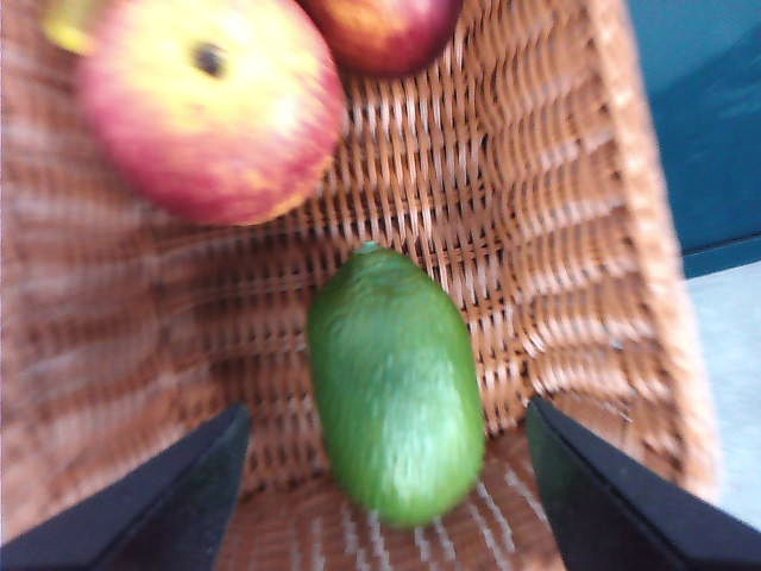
Operator: Is the avocado less than 40mm away from the gripper tips or not?
A: No
B: Yes
Robot: B
Operator: Is the red apple less than 58mm away from the gripper tips or not?
A: Yes
B: No
Robot: B
